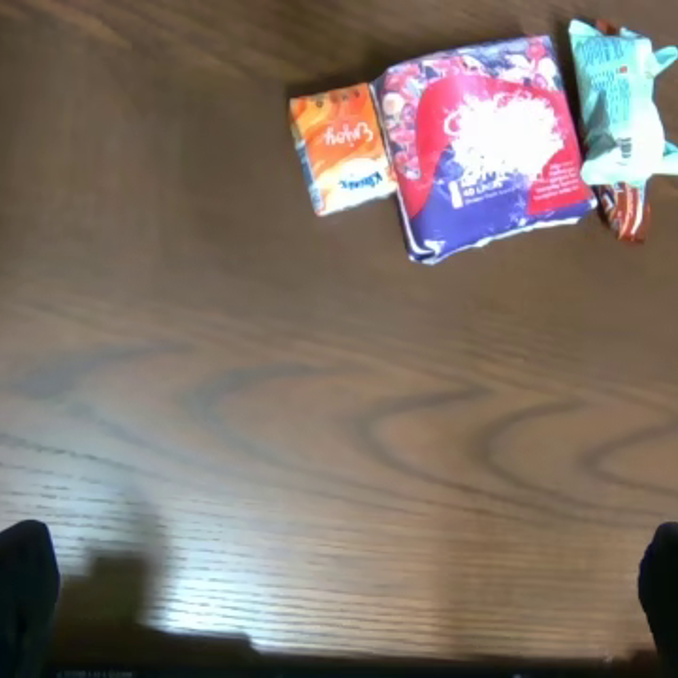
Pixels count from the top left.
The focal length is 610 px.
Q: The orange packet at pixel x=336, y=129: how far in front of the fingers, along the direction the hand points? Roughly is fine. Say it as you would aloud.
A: thirteen inches
